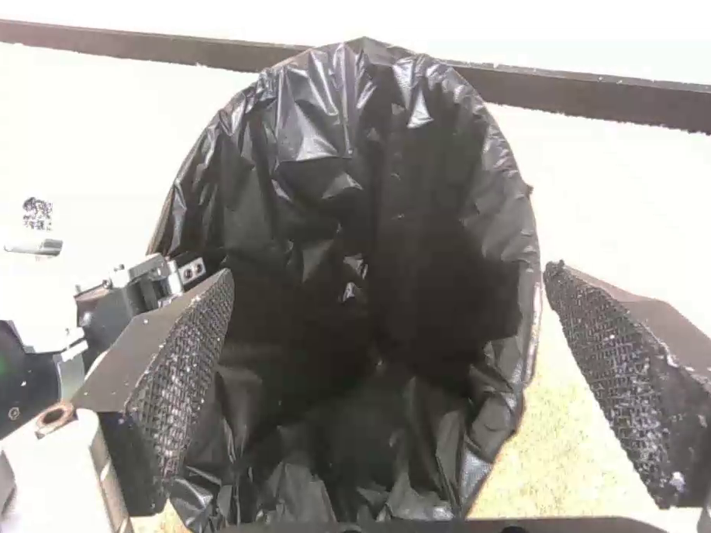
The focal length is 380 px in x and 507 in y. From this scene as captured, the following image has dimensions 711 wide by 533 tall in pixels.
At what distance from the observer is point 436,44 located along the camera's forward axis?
1.830 feet

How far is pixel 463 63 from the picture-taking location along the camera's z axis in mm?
556

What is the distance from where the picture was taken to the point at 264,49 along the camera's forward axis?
66.9 cm

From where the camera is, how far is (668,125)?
19.07 inches

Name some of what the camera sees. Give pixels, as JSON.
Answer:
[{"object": "trash bag", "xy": [388, 224]}]
